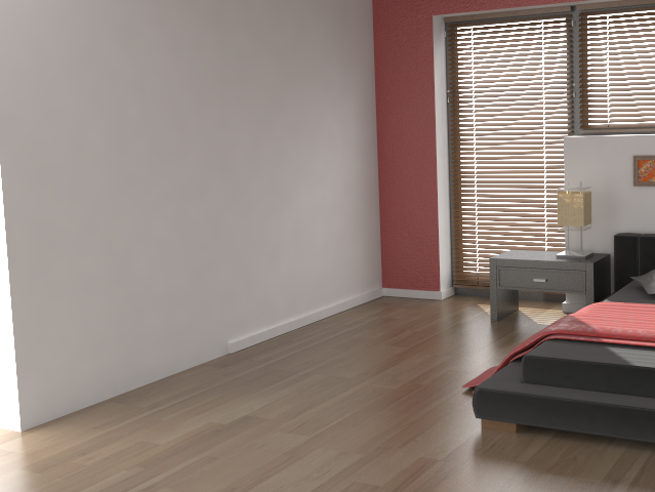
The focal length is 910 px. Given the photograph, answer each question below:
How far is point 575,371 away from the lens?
3830 mm

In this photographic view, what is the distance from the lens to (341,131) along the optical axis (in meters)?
6.49

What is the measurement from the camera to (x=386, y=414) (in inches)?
166

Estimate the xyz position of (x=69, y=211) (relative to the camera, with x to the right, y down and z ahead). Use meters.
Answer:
(-1.23, -0.17, 4.43)

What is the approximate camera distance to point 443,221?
681cm

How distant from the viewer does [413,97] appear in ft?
22.0

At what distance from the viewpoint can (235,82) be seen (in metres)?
5.44

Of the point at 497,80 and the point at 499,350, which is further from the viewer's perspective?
the point at 497,80

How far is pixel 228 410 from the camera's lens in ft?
14.4

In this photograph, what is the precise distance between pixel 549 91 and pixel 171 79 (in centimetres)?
278

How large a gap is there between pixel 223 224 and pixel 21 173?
1.47 m

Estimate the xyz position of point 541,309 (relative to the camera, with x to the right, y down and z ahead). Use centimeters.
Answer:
(150, 44, 632)

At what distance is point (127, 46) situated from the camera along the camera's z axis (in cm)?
470

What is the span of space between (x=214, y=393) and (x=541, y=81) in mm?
3328

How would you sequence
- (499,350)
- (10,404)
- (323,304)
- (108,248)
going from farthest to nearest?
(323,304)
(499,350)
(108,248)
(10,404)

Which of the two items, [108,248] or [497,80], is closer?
[108,248]

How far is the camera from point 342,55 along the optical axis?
6460mm

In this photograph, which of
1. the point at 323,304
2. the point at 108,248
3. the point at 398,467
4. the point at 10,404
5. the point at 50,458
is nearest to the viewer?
the point at 398,467

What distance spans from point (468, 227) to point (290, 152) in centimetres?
163

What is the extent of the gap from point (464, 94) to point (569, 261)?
67.0 inches

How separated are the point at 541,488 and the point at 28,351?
2.39 metres

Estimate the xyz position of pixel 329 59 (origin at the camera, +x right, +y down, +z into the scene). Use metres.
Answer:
(0.01, -1.30, 6.31)
